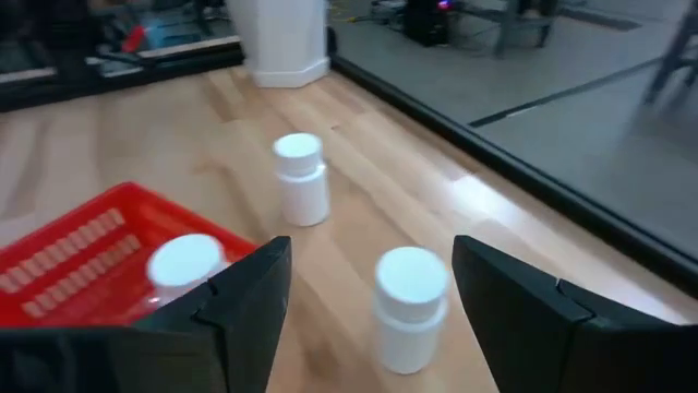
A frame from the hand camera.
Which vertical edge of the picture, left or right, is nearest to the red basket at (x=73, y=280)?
Left
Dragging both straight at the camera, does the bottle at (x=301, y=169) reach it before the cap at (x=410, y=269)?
No
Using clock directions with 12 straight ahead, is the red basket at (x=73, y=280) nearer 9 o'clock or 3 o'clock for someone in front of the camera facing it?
3 o'clock
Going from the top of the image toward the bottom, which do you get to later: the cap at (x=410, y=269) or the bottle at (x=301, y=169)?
The cap
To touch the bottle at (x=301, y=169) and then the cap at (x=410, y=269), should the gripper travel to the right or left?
Right
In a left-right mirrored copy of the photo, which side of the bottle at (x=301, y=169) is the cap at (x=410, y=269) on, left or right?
Left
